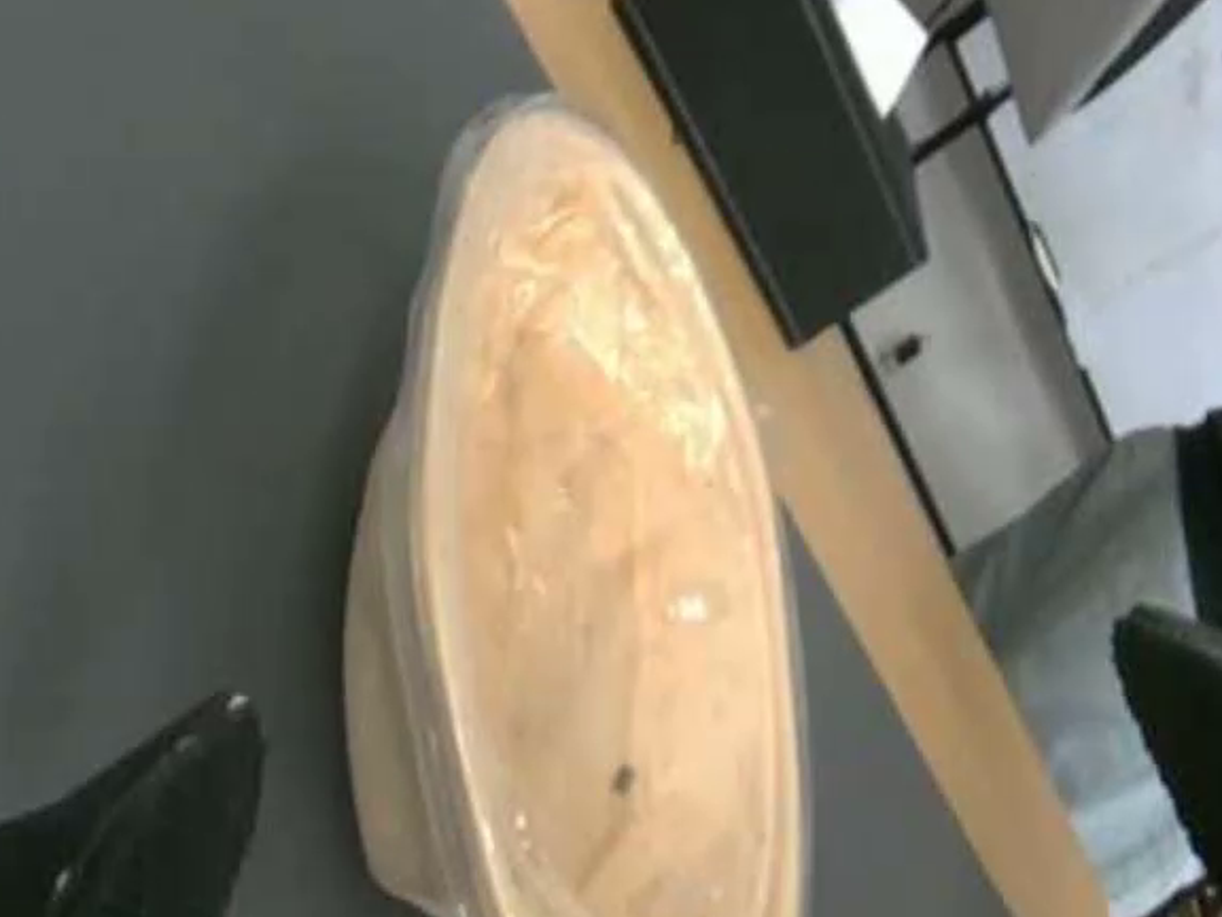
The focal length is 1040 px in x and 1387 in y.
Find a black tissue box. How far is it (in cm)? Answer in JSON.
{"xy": [720, 1], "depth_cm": 53.7}
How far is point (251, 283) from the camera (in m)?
0.25
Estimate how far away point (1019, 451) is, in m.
3.01
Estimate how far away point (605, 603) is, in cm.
29.3
